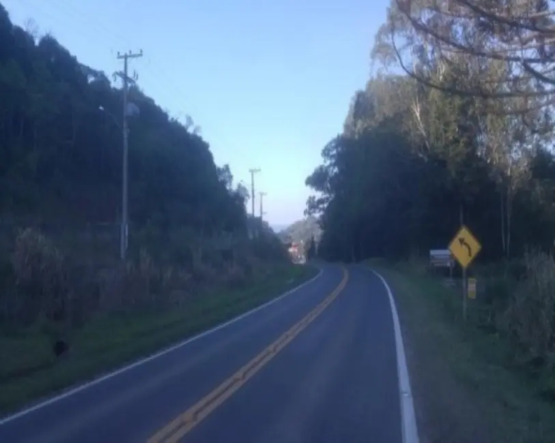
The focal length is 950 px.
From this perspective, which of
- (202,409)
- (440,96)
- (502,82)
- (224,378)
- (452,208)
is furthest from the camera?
(452,208)

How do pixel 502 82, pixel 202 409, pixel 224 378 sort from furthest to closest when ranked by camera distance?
1. pixel 502 82
2. pixel 224 378
3. pixel 202 409

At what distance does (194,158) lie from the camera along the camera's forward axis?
7144 centimetres

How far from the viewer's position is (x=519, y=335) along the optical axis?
75.7ft

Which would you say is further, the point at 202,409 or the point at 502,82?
the point at 502,82

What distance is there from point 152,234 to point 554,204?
24.5 meters

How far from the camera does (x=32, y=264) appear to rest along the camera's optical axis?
24781 millimetres

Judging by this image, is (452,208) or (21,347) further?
(452,208)

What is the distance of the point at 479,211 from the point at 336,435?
48.6m

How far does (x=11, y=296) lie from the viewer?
23938 mm

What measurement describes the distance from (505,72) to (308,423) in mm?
10445

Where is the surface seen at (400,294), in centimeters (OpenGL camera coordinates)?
(562, -332, -4338)

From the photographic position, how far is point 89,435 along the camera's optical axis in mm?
11680

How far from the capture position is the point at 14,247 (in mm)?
26609

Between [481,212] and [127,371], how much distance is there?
4342 cm

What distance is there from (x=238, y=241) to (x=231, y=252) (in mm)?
12038

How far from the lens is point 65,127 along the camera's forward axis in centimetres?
5194

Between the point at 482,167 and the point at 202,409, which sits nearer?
the point at 202,409

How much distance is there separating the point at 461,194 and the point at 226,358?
38.8m

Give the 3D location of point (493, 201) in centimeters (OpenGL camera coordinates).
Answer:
(1305, 121, -5722)

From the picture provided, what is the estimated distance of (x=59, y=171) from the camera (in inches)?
1956

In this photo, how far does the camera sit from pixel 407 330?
26500 mm

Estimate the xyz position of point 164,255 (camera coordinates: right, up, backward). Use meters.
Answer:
(-4.83, -1.47, -40.47)
